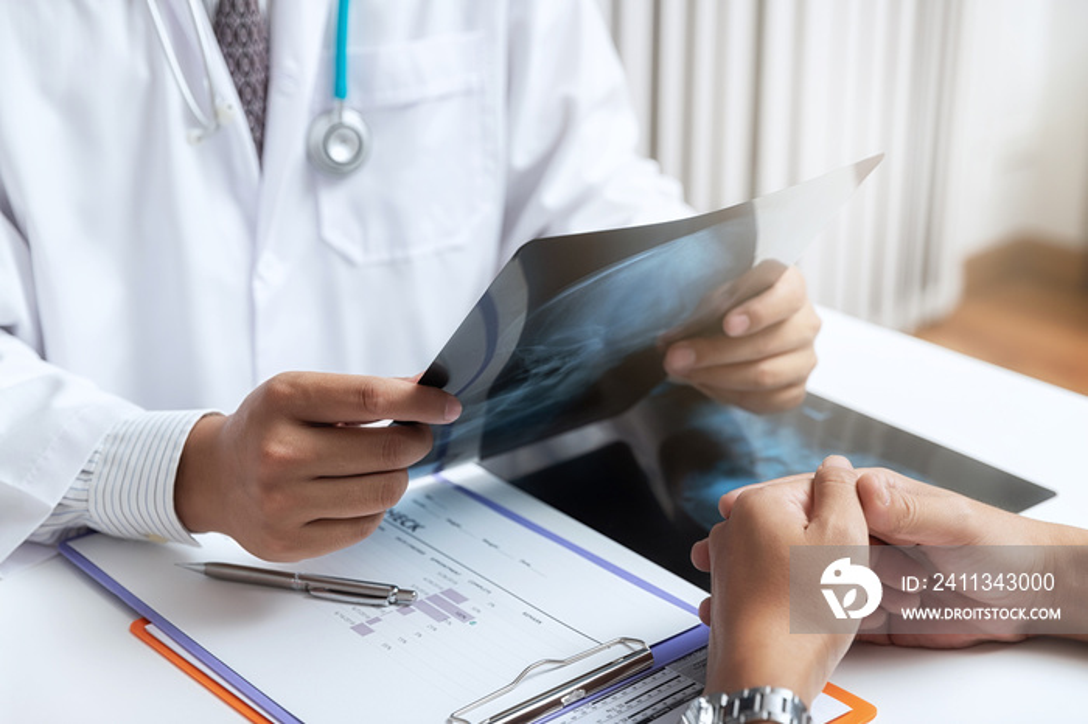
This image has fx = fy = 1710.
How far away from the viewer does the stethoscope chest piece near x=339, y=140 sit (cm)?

The depth is 116.6 cm.

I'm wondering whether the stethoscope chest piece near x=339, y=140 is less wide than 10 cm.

Yep.

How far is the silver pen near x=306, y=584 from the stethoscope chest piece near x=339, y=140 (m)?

roughly 0.376 m

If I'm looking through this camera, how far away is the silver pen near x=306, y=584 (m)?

It's roughly 0.903 m from the lens.

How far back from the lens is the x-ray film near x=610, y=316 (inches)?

I'd say 37.4 in.

